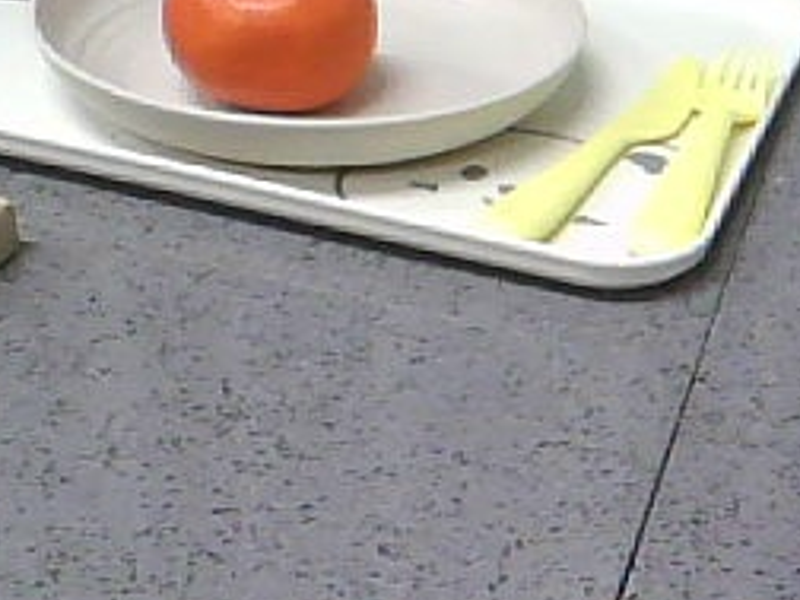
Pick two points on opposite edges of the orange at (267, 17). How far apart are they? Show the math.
Real size ≈ 7.1 cm
Endpoints: (163, 17), (376, 17)
Size in pixels = 376 - 163 = 213 px
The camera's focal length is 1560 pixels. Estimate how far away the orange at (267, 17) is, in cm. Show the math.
Distance = focal length × real size / size in pixels = 1560 × 7.1 / 213 = 52.0 cm
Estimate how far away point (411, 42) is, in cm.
61.0
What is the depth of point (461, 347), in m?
0.449
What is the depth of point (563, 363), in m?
0.447
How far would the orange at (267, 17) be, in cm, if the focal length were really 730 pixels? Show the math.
Distance = focal length × real size / size in pixels = 730 × 7.1 / 213 = 24.3 cm
